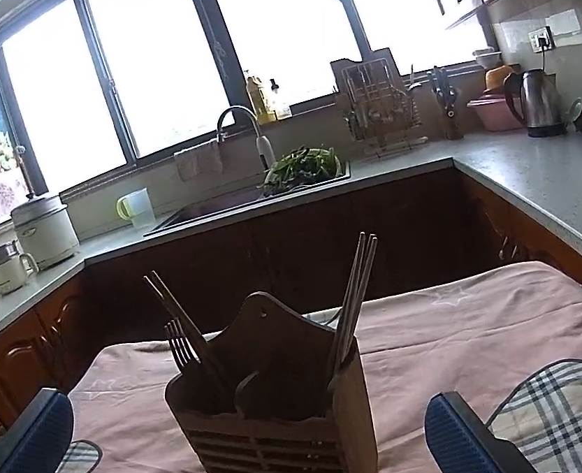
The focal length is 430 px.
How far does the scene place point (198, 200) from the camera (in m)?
2.011

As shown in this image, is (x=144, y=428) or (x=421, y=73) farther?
(x=421, y=73)

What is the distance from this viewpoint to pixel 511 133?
1448mm

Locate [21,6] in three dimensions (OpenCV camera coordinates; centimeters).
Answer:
(-156.0, -143.5, 194.5)

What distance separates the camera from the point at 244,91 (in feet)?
6.741

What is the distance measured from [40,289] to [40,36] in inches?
66.93

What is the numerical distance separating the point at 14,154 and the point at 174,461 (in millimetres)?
2436

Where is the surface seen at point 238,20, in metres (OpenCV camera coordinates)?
(-0.239, -1.097, 1.976)

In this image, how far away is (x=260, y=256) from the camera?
1.492 meters

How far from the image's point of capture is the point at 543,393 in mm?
351

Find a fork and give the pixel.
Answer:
(183, 345)

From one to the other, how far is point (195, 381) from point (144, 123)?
209.9 centimetres

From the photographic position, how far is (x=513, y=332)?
46.6 cm

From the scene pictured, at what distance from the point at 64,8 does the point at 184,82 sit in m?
0.926

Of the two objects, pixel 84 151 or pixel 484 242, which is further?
pixel 84 151

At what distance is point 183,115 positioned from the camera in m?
2.149

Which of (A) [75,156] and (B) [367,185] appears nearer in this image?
(B) [367,185]

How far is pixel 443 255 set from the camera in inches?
55.03
